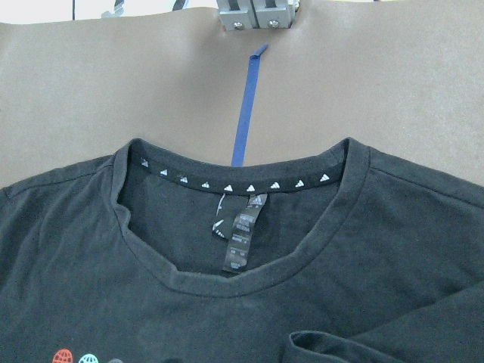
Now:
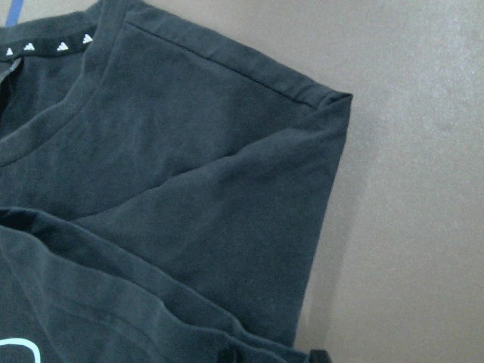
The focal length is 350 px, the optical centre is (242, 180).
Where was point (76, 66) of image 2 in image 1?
[315, 199]
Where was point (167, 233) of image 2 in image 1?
[447, 347]
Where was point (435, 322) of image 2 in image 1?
out of view
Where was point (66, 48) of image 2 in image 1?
[302, 184]
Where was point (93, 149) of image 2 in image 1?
[352, 272]
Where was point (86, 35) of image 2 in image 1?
[324, 175]
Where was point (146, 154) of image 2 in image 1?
[406, 276]
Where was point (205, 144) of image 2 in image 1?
[463, 268]
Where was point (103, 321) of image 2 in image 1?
out of view
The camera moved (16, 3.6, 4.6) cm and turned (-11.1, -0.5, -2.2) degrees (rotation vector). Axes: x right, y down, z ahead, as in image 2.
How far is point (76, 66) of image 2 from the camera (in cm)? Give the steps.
In image 1: (315, 199)
Lens distortion: small
Corrected for the turn = (315, 199) rotated by (11.1, 0.5, 2.2) degrees = (319, 134)
Shift in x = 319 - 76 = 243 px
Pixels from centre = 319 - 242 = 77 px
Depth = (focal length × move right - pixels from centre × move ahead) / shift = (350 × 16 - 77 × 4.6) / 243 = (5600 - 354.2) / 243 = 5245.8 / 243 = 21.6 cm
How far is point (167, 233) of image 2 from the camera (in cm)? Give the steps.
In image 1: (447, 347)
Lens distortion: small
Corrected for the turn = (447, 347) rotated by (11.1, 0.5, 2.2) degrees = (432, 278)
Shift in x = 432 - 167 = 265 px
Pixels from centre = 432 - 242 = 190 px
Depth = (focal length × move right - pixels from centre × move ahead) / shift = (350 × 16 - 190 × 4.6) / 265 = (5600 - 874) / 265 = 4726 / 265 = 17.8 cm
